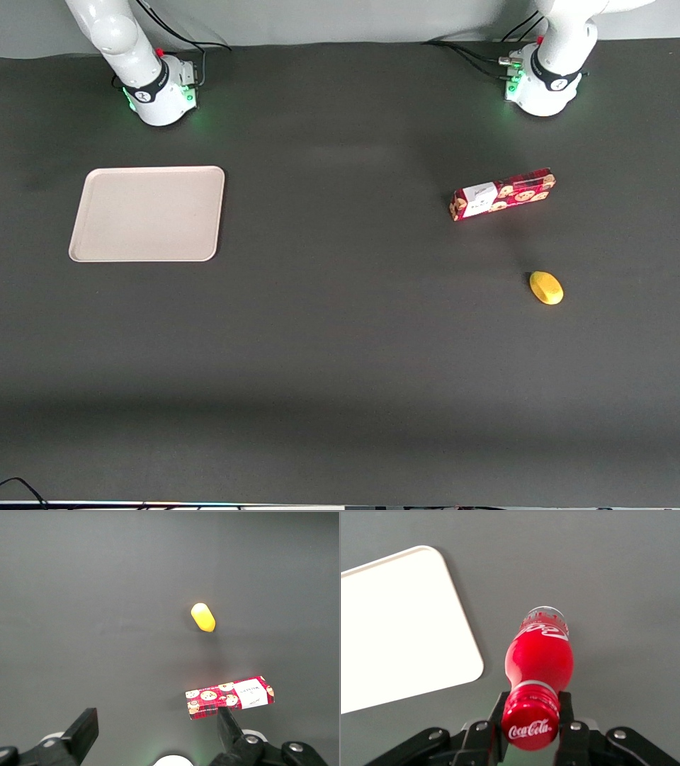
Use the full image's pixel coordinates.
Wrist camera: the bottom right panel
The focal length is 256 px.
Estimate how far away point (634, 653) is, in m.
0.471
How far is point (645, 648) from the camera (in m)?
0.468
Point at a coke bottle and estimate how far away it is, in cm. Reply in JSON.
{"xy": [538, 664], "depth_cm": 16.2}
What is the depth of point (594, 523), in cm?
42.3
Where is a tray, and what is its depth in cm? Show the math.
Pixel: (396, 628)
Endpoints: (376, 560), (410, 696)
Size in the image = √((410 − 376)² + (696 − 560)²) = 140 px
Actual size ≈ 27.5 cm
Depth = focal length × actual size ÷ size in the image = 256 × 27.5 ÷ 140 = 50.3 cm
